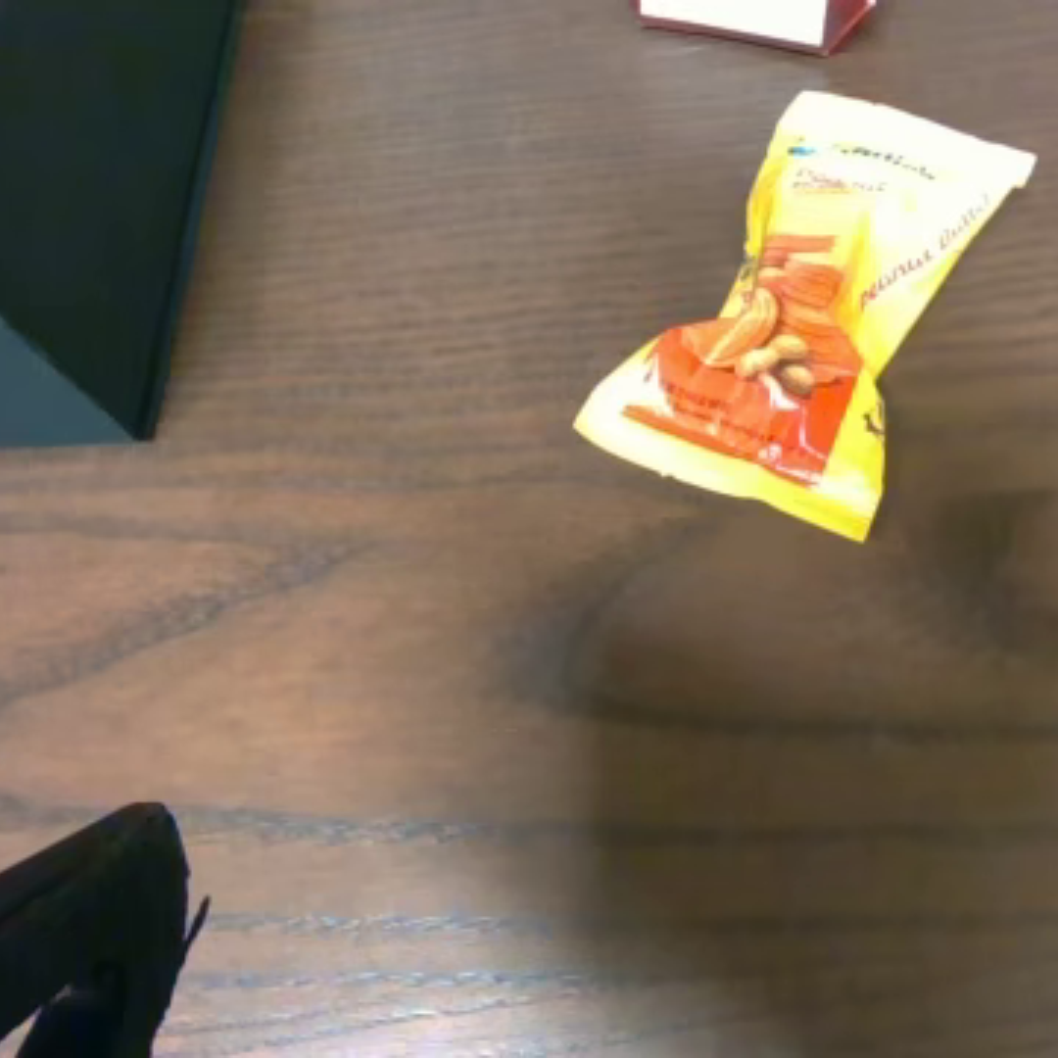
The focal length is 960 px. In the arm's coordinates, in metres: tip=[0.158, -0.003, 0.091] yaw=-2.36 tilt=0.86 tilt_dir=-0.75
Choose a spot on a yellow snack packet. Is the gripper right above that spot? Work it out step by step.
Yellow snack packet: pixel (742, 401)
Going straight down, the gripper lands at: (658, 915)
Error right in the picture ≈ 0.019 m
Error up in the picture ≈ 0.097 m
Picture right, in the arm's axes = (cos(yaw), sin(yaw)) = (cos(-2.36), sin(-2.36)) = (-0.710, -0.704)
Picture up, in the arm's axes = (-sin(yaw), cos(yaw)) = (0.704, -0.710)
Move = error right · picture right + error up · picture up = 0.019 · (-0.710, -0.704) + 0.097 · (0.704, -0.710) = (0.055, -0.082) m
Target = tip + move = (0.158, -0.003) + (0.055, -0.082) = (0.213, -0.085) m
Length of the move = √(0.055² + (-0.082)²) = 0.099 m
Lined up (within 0.02 m)? 0.099 ≥ 0.02, so no
